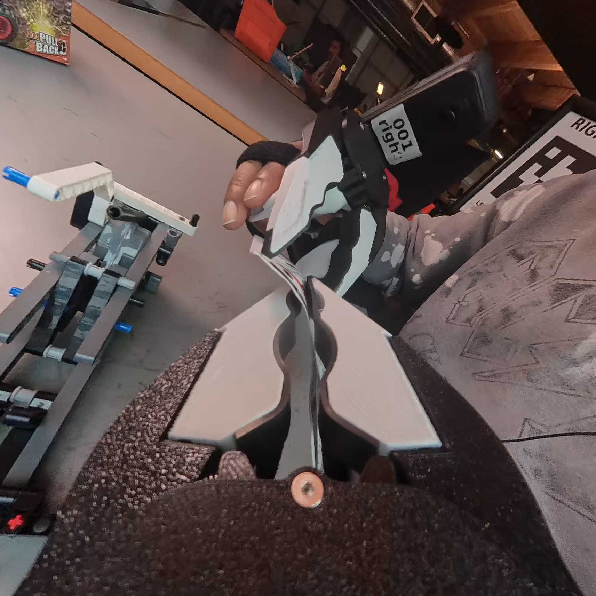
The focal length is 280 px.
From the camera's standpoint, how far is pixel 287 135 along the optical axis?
75.8 cm

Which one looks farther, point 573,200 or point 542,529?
point 573,200

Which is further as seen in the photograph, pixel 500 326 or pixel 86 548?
pixel 500 326

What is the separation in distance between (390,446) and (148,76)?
727 mm

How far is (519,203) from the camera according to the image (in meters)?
0.309

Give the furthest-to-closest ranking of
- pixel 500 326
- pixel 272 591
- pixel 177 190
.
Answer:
pixel 177 190 → pixel 500 326 → pixel 272 591

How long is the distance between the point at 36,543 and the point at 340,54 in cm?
586.8

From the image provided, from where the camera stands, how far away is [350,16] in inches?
170.93

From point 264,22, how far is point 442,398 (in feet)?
9.636

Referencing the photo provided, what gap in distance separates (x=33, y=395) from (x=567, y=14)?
4.816 metres

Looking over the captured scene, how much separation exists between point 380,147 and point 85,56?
514mm

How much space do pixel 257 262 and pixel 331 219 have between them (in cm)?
13.8

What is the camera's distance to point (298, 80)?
8.872 ft

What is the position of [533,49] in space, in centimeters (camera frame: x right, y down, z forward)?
(338.8, -354.6, 409.5)

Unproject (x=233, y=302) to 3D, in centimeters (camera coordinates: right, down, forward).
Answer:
(-6.3, 0.6, 27.5)

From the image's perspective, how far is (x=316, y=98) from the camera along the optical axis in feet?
10.051

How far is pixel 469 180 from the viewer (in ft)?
11.498

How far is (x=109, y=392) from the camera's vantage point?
6.52 inches

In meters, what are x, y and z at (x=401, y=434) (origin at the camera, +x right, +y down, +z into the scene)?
(0.024, 0.032, 0.063)

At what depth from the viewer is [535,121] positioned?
4.713 meters

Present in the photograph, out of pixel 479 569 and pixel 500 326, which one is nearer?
pixel 479 569

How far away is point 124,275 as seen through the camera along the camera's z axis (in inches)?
6.77

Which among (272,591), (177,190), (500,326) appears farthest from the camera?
(177,190)
